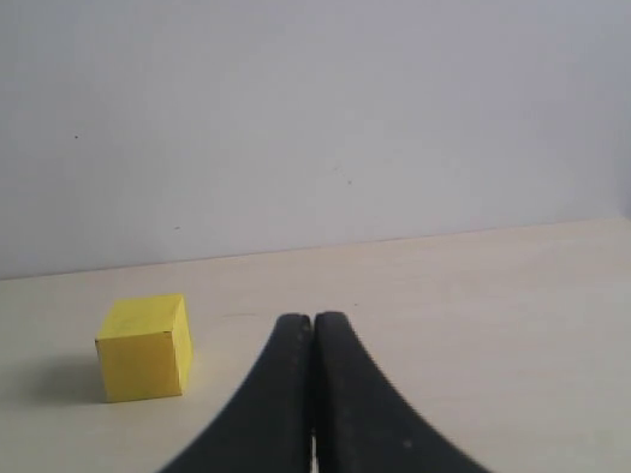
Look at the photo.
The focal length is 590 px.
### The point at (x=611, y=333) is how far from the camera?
19.7 inches

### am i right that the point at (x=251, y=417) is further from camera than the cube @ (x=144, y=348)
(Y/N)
N

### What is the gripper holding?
The gripper doesn't appear to be holding anything.

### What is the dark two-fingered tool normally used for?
Grasping and moving objects

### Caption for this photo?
A yellow block sits on a pale wooden surface in front of a plain wall, with a dark gripper in the foreground.

